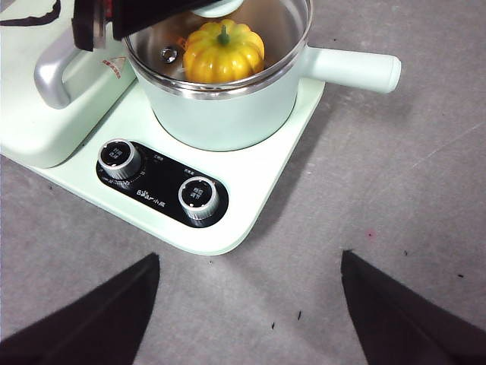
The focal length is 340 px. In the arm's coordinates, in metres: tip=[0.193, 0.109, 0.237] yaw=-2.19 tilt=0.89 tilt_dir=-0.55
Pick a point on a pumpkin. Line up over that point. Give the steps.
Pumpkin: pixel (224, 51)
Going straight down, the gripper lands at: (267, 333)
Offset right in the picture ~ -0.033 m
Offset up in the picture ~ 0.228 m
Picture right, in the arm's axes = (cos(yaw), sin(yaw)) = (cos(-2.19), sin(-2.19)) = (-0.580, -0.814)
Picture up, in the arm's axes = (-sin(yaw), cos(yaw)) = (0.814, -0.580)
Move = offset right * picture right + offset up * picture up = -0.033 * (-0.580, -0.814) + 0.228 * (0.814, -0.580) = (0.205, -0.105) m
Goal = tip + move = (0.193, 0.109) + (0.205, -0.105) = (0.398, 0.004) m
Length of the move = sqrt(0.205**2 + (-0.105)**2) = 0.230 m
Already lined up (within 0.02 m)? 0.230 >= 0.02, so no
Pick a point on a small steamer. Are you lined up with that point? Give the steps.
Small steamer: pixel (228, 110)
Going straight down, the gripper lands at: (267, 333)
Offset right in the picture ~ -0.025 m
Offset up in the picture ~ 0.152 m
Picture right, in the arm's axes = (cos(yaw), sin(yaw)) = (cos(-2.19), sin(-2.19)) = (-0.580, -0.814)
Picture up, in the arm's axes = (-sin(yaw), cos(yaw)) = (0.814, -0.580)
Move = offset right * picture right + offset up * picture up = -0.025 * (-0.580, -0.814) + 0.152 * (0.814, -0.580) = (0.138, -0.068) m
Goal = tip + move = (0.193, 0.109) + (0.138, -0.068) = (0.331, 0.041) m
Length of the move = sqrt(0.138**2 + (-0.068)**2) = 0.154 m
Lined up (within 0.02 m)? 0.154 >= 0.02, so no
